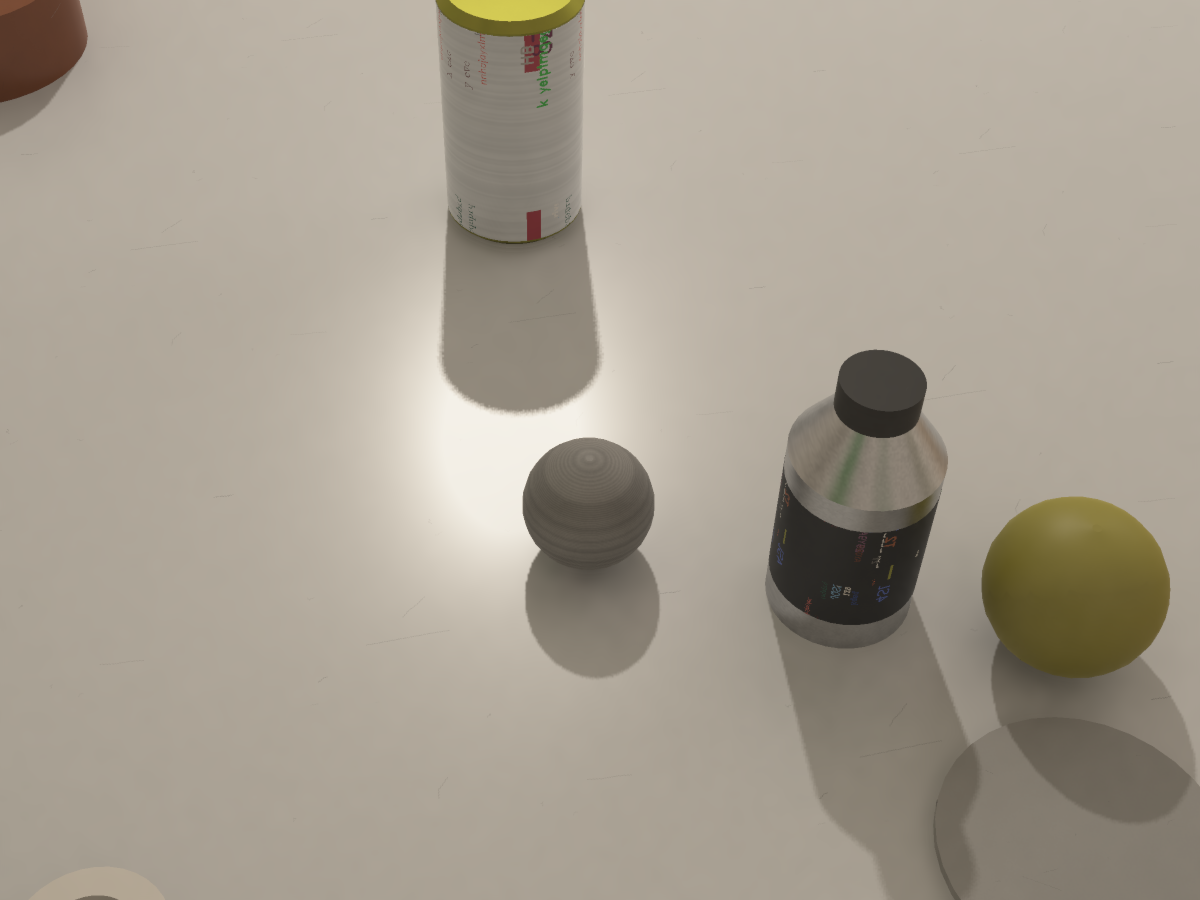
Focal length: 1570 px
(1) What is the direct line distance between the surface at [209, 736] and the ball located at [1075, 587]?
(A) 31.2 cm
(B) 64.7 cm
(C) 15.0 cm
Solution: A
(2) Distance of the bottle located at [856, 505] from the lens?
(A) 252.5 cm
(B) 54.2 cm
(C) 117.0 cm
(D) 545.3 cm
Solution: B
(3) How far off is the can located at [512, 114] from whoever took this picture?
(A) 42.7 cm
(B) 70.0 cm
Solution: B
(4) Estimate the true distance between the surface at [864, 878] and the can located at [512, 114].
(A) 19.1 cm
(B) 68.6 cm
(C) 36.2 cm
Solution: C
